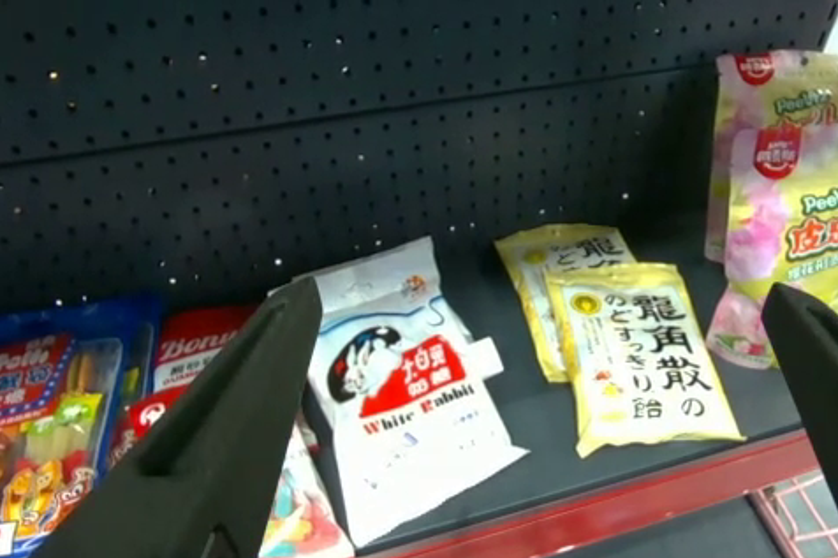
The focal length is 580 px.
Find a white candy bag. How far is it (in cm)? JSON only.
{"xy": [419, 432], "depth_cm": 42.2}
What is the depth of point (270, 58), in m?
0.424
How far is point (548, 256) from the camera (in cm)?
56.7
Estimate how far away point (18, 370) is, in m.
0.446
